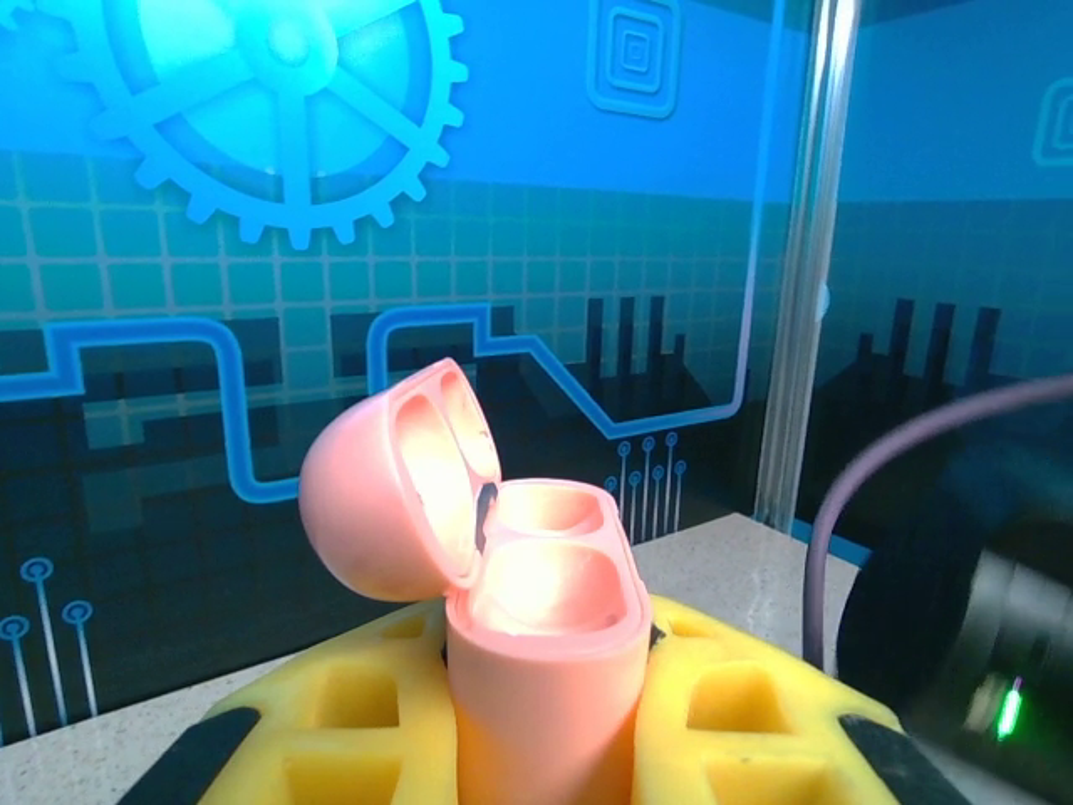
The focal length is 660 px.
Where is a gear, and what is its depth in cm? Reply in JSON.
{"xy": [285, 46], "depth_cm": 47.0}
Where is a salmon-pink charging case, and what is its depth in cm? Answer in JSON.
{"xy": [549, 607], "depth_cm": 7.4}
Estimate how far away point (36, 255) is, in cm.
41.6
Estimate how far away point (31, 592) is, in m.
0.451
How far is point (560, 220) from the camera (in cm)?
63.1
